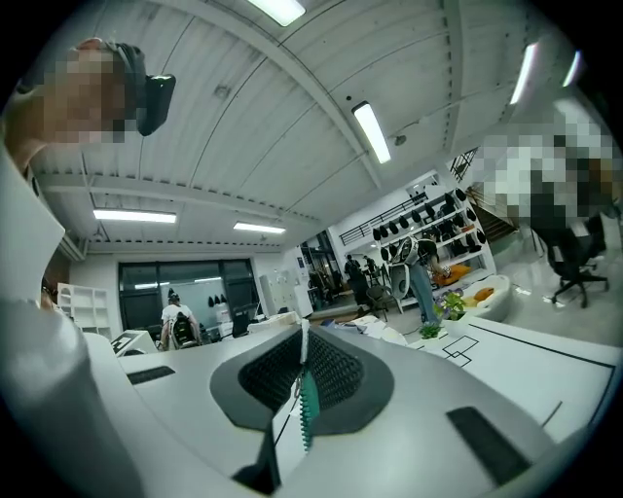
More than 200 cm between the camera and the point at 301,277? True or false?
True.
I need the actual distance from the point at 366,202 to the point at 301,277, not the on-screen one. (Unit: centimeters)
297.6 cm.
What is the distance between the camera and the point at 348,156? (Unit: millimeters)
2085 mm.
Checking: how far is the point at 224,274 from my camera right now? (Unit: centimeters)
372.2 cm.
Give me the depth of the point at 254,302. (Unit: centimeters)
404.5 cm.
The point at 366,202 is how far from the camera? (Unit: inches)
135.4 in.
